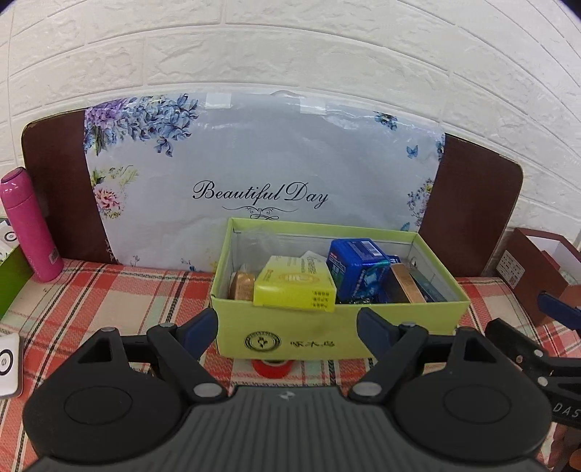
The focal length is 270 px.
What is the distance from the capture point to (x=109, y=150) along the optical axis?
276 millimetres

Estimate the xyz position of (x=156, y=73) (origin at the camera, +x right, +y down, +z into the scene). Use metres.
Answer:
(-0.159, -0.210, 0.252)

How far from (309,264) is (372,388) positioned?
20.2 centimetres

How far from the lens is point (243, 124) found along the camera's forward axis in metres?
0.28

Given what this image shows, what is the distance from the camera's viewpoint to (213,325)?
13.0cm

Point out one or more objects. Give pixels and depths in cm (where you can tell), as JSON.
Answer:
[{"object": "green box", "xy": [338, 327], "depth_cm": 24.6}, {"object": "yellow box", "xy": [294, 287], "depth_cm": 21.1}, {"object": "pink bottle", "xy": [27, 225]}, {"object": "red tape roll", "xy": [273, 367], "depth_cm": 27.0}, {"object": "plaid counter", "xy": [109, 291], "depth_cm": 33.3}, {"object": "blue box", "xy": [358, 269], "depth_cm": 27.8}]

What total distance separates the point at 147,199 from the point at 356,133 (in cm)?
27.9

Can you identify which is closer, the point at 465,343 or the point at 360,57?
the point at 465,343

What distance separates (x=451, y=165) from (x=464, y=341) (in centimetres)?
33.3

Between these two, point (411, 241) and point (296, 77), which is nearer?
point (296, 77)

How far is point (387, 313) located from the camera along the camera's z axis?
0.24 metres

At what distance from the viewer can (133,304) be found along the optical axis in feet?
1.06

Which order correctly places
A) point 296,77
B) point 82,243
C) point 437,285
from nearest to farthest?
point 296,77
point 437,285
point 82,243

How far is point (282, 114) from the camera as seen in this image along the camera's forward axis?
0.916ft

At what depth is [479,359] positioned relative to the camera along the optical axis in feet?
0.23

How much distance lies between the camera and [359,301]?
0.30 m

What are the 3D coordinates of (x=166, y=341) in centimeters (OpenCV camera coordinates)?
(-4.2, 3.3, 8.3)

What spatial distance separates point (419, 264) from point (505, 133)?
27.4cm
